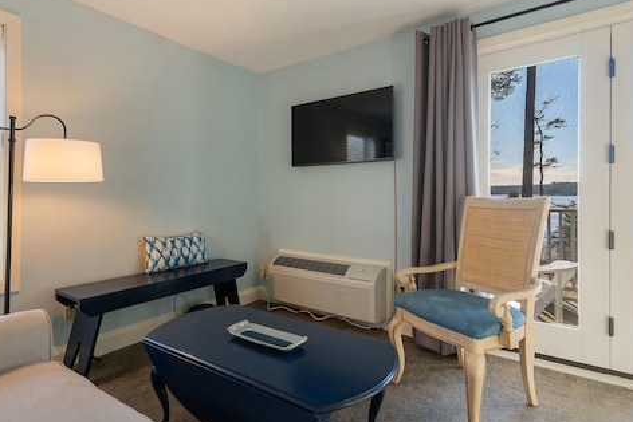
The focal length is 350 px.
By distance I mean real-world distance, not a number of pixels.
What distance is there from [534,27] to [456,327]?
78.9 inches

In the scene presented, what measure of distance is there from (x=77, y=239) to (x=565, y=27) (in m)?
3.47

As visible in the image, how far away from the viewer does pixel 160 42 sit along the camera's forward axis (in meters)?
2.81

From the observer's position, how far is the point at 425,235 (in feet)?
8.54

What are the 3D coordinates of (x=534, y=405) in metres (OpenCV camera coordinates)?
(1.14, 1.02, 1.92)

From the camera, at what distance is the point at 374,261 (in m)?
3.08

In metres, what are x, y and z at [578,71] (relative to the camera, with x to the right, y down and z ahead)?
(1.66, -0.89, 2.26)

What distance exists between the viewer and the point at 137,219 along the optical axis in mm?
2712

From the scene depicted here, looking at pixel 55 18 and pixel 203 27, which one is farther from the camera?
pixel 203 27

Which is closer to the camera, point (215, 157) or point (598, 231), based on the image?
point (598, 231)

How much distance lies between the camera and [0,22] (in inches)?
78.8

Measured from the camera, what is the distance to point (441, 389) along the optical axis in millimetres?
2089

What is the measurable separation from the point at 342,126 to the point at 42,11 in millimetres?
2247

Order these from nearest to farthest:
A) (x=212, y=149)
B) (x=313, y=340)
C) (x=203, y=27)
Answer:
(x=313, y=340) → (x=203, y=27) → (x=212, y=149)

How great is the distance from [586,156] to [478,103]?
0.74m

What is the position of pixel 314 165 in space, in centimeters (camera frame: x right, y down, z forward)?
(-3, -44, 337)

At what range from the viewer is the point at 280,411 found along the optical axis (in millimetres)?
1228

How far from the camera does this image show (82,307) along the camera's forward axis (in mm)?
2000

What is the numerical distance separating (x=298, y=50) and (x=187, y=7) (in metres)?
1.07

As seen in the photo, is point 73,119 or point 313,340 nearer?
point 313,340

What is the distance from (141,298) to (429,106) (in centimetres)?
238

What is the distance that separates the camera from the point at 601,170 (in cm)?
220

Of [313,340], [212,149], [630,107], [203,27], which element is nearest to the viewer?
[313,340]
